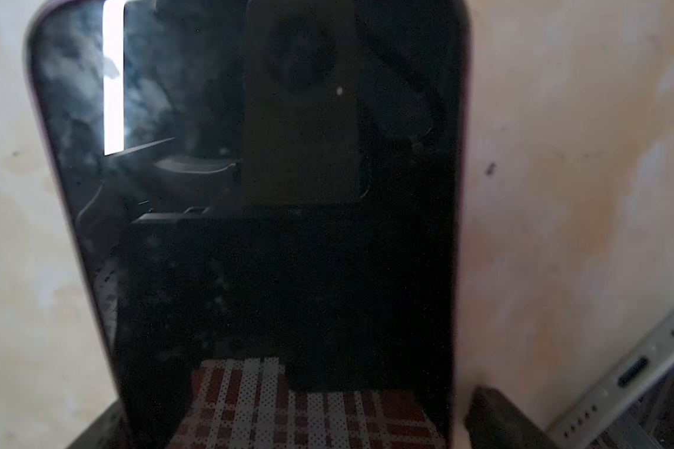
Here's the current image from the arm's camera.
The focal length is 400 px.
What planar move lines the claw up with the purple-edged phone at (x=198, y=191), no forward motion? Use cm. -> 1.9 cm left, 5.8 cm up
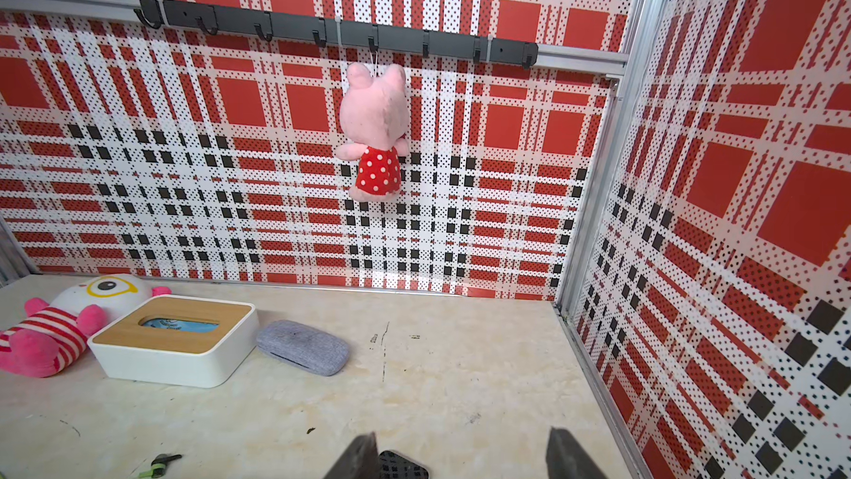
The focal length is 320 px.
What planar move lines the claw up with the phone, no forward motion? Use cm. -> 6.9 cm left, 28.2 cm down
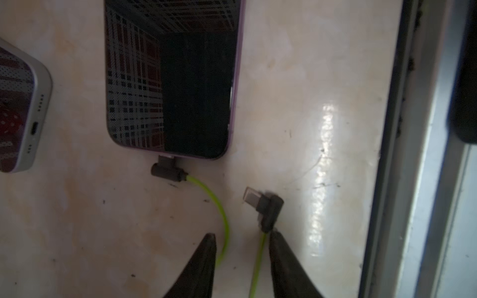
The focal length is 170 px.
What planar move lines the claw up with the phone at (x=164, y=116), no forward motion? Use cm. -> 4.2 cm left, 6.1 cm up
